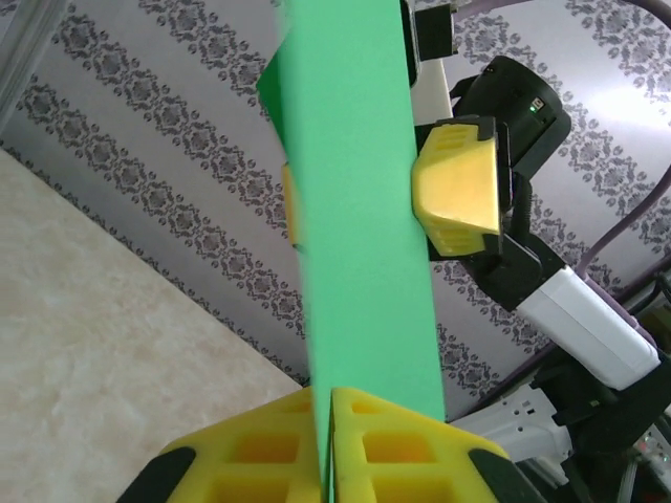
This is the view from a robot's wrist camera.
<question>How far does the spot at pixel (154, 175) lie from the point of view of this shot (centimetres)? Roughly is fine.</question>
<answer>I'd estimate 68 centimetres.</answer>
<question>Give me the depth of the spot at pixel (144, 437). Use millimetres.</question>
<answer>About 458 millimetres from the camera.</answer>
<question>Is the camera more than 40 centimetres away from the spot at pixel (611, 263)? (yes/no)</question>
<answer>yes</answer>
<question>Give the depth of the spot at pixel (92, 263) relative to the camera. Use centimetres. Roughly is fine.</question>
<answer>60 centimetres from the camera.</answer>
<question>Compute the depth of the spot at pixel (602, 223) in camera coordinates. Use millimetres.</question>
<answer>Maybe 662 millimetres.</answer>
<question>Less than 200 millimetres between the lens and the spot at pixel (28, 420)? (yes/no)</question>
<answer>no</answer>
